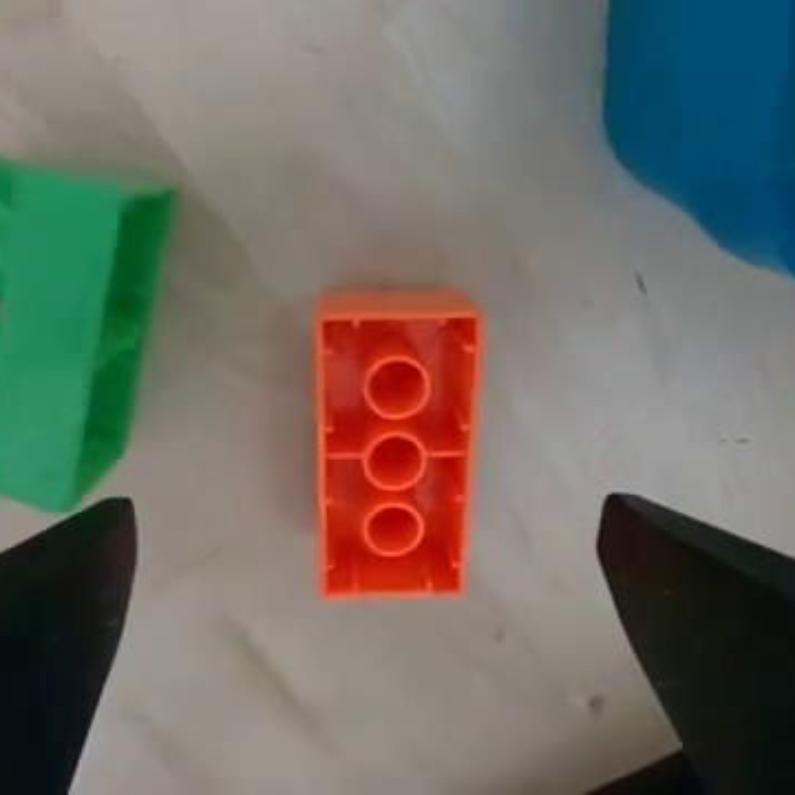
How big is the sideways gap from the hand to the green brick located at 40,332, and which way (mm)? Count right as positive.
Answer:
-58
Operator question: is the orange-red brick located at 394,449 on the right of the gripper? True or false?
Answer:
True.
How far in the gripper's pointing direction does the green brick located at 40,332 lie beyond the fingertips (mm)?
Answer:
31
Would the gripper still be short of the orange-red brick located at 394,449 after advancing 68 millimetres in the direction it points? True or false?
Answer:
False.
